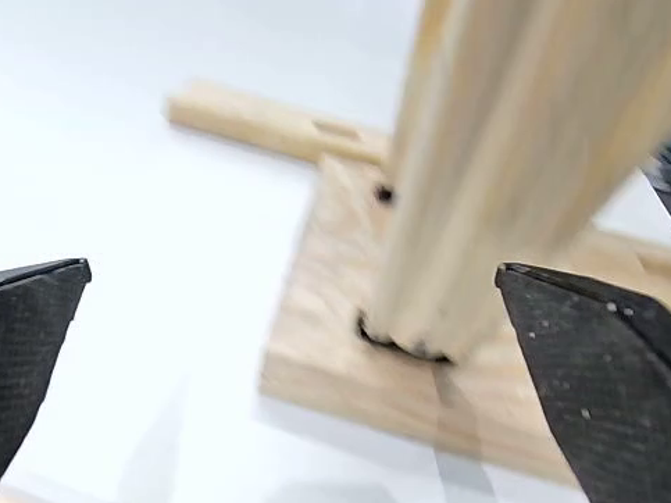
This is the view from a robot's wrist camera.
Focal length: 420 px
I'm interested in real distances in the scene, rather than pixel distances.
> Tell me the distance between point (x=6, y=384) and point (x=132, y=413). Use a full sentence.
The real-world distance between point (x=6, y=384) and point (x=132, y=413) is approximately 8.8 centimeters.
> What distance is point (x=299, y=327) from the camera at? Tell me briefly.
The distance from the camera to point (x=299, y=327) is 16.0 centimeters.
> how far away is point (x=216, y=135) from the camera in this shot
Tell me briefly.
Along the camera's viewing axis, point (x=216, y=135) is 28.4 centimeters out.
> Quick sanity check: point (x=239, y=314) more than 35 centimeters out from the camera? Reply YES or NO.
NO
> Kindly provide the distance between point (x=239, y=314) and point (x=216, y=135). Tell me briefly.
The distance of point (x=239, y=314) from point (x=216, y=135) is about 15.3 centimeters.
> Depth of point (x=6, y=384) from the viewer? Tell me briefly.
The distance from the camera to point (x=6, y=384) is 6.6 centimeters.
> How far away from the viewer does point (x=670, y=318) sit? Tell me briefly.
The range from the camera to point (x=670, y=318) is 7.3 centimeters.
